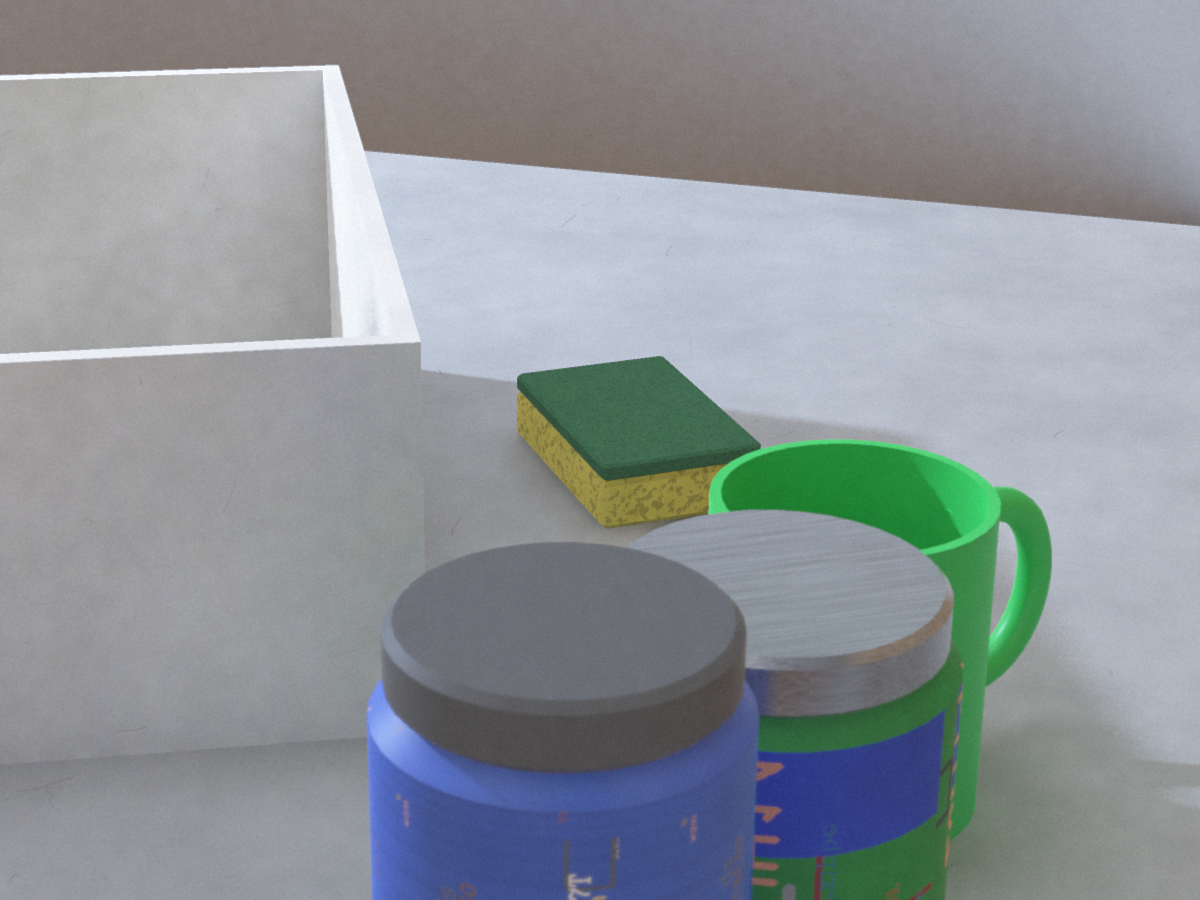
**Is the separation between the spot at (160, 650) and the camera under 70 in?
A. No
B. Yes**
B.

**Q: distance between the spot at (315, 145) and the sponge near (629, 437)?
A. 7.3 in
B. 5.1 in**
A.

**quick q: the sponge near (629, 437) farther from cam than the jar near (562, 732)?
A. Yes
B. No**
A.

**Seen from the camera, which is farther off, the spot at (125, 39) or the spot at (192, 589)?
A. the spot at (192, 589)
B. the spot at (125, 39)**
B.

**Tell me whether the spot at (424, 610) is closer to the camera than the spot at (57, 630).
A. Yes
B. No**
A.

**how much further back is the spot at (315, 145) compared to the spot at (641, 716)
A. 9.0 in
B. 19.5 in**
B.

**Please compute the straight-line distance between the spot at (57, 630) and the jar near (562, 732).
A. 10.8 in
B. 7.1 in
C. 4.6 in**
A.

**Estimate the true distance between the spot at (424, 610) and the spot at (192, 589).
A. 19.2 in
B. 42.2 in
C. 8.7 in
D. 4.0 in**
C.

